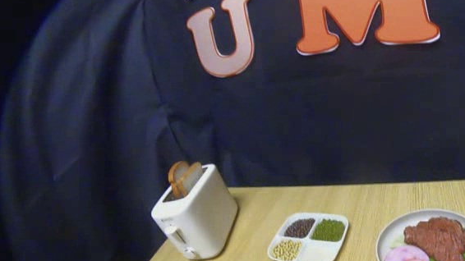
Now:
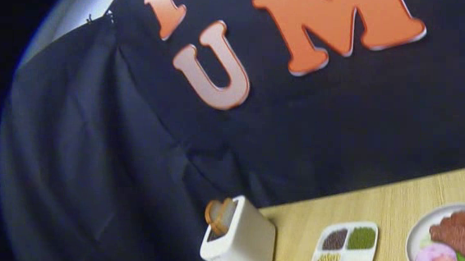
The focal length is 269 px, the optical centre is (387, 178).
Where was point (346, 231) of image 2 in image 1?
[313, 221]
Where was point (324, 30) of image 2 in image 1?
[343, 17]
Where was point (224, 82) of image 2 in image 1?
[229, 49]
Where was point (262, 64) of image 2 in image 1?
[272, 38]
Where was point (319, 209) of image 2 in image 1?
[289, 196]
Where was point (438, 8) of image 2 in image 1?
[456, 17]
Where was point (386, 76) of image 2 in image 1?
[391, 73]
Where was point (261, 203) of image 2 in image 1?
[229, 182]
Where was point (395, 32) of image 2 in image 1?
[410, 31]
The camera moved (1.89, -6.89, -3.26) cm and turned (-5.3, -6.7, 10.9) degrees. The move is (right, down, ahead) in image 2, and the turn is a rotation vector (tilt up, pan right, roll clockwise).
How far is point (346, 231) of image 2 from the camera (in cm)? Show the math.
Same point in image 1: (313, 221)
Lens distortion: too large to triangulate
Estimated depth ≈ 64.9 cm
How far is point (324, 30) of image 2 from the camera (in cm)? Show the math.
Same point in image 1: (343, 17)
Lens distortion: too large to triangulate
Estimated depth ≈ 53.0 cm
